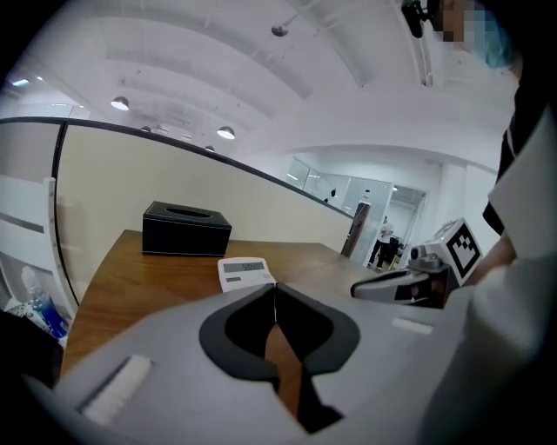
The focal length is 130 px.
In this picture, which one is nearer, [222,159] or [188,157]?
[188,157]

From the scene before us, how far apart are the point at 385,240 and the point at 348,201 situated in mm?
1527

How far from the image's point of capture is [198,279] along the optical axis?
231 mm

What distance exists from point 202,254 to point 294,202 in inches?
17.66

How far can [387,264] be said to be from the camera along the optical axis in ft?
10.99

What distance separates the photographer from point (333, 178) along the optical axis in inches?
158.49

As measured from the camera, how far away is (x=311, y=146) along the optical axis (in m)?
2.56

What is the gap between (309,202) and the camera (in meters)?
0.68

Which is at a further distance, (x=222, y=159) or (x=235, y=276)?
(x=222, y=159)

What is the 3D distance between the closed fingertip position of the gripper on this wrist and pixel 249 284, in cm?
16.3

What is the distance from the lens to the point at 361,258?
3.23 m

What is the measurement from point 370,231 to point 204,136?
6.19 m

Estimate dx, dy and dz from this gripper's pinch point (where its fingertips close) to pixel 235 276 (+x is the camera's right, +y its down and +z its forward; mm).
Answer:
(-89, 57, 131)

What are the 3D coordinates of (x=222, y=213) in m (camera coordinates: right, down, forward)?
(-0.182, -0.026, 0.422)

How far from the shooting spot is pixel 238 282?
0.23 metres

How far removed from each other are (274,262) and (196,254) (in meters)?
0.24

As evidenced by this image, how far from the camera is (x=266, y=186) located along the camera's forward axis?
49.2 centimetres

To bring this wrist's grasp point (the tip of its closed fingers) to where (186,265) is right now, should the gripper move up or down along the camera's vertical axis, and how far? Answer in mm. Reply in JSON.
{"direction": "down", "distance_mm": 46}

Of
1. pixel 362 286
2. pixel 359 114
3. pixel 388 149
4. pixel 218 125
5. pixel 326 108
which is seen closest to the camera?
pixel 362 286

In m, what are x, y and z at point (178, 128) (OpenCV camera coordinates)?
(-3.495, -3.328, 3.458)

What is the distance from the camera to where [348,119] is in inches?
74.82

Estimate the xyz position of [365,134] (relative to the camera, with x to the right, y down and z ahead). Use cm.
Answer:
(145.7, -143.5, 169.3)

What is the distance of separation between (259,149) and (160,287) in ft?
14.44

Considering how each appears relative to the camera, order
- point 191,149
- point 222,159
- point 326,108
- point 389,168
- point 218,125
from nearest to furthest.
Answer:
point 191,149
point 222,159
point 326,108
point 389,168
point 218,125

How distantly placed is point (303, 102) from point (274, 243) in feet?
12.87

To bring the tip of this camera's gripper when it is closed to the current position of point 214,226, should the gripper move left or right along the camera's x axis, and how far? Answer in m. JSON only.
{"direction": "left", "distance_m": 0.158}

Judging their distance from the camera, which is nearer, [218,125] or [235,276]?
[235,276]
